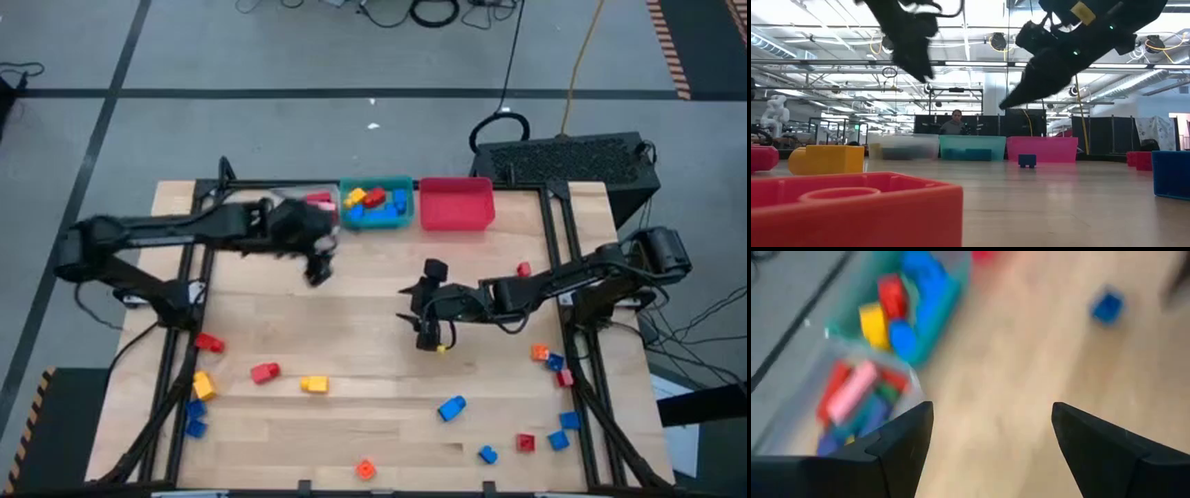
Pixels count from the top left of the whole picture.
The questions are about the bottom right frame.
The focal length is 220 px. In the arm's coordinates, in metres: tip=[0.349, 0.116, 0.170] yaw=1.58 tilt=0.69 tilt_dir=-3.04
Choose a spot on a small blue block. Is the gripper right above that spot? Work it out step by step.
Small blue block: at (1107, 306)
Going straight down, the gripper lands at: (992, 438)
Error right in the image ≈ 0.152 m
Error up in the image ≈ 0.158 m
Image right, in the arm's axes = (cos(yaw), sin(yaw)) = (cos(1.58), sin(1.58)) = (-0.009, 1.000)
Image up, in the arm's axes = (-sin(yaw), cos(yaw)) = (-1.000, -0.009)
Move = error right × image right + error up × image up = 0.152 × (-0.009, 1.000) + 0.158 × (-1.000, -0.009) = (-0.159, 0.151) m
Target = tip + move = (0.349, 0.116) + (-0.159, 0.151) = (0.190, 0.267) m
Distance to move = √((-0.159)² + 0.151²) = 0.219 m
Lined up (within 0.02 m)? 0.219 ≥ 0.02, so no
